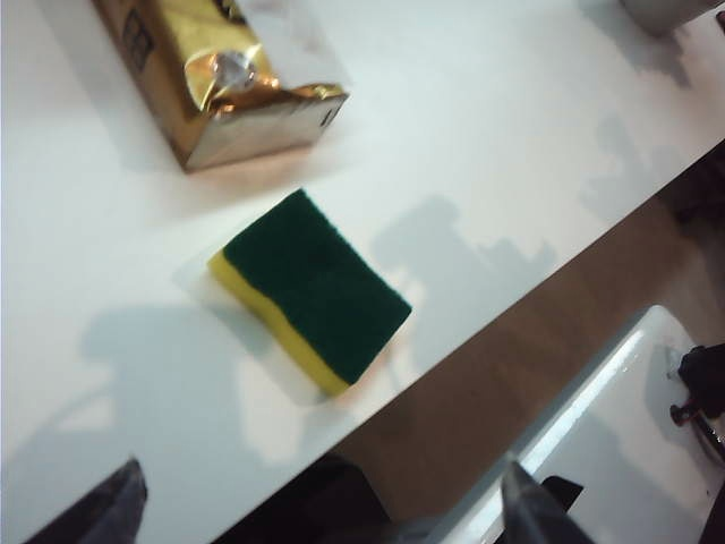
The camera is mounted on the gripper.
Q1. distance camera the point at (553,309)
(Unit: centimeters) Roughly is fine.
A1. 160 cm

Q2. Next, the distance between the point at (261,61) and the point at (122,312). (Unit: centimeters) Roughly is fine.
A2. 15 cm

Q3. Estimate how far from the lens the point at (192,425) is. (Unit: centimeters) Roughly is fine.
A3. 25 cm

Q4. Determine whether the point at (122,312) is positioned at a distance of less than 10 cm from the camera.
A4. no

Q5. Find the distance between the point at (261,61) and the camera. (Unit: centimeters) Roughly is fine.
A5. 28 cm

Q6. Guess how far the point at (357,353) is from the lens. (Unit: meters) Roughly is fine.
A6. 0.28 m

